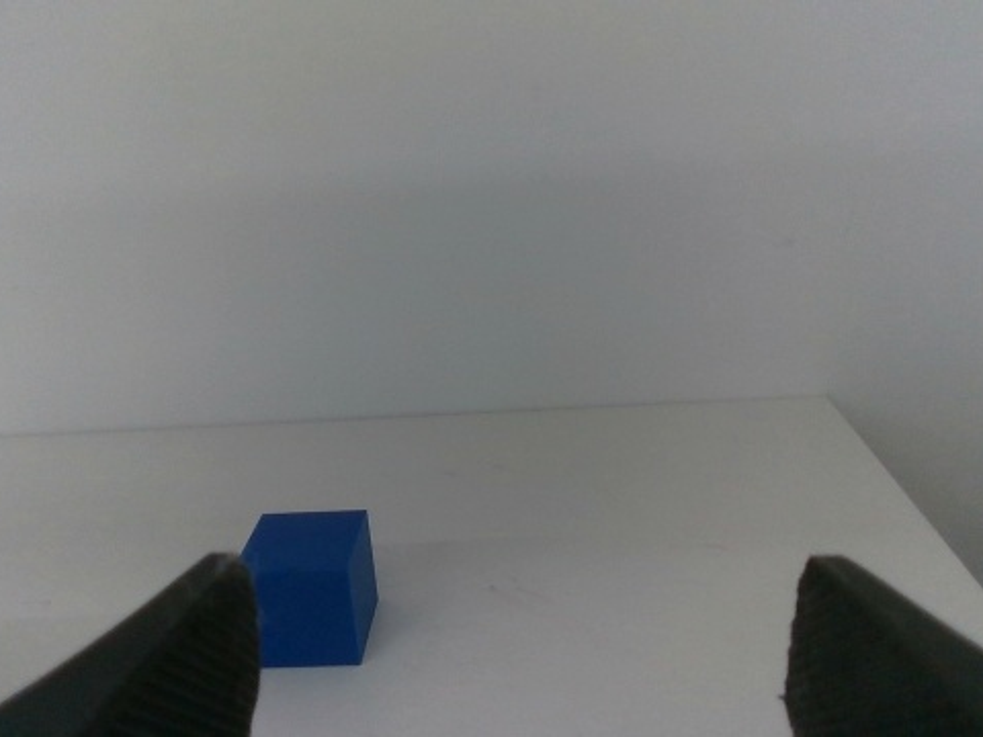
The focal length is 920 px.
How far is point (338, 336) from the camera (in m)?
0.66
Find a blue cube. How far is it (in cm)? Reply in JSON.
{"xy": [314, 586], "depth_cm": 39.5}
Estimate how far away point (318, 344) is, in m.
0.67
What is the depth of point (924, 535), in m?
0.48
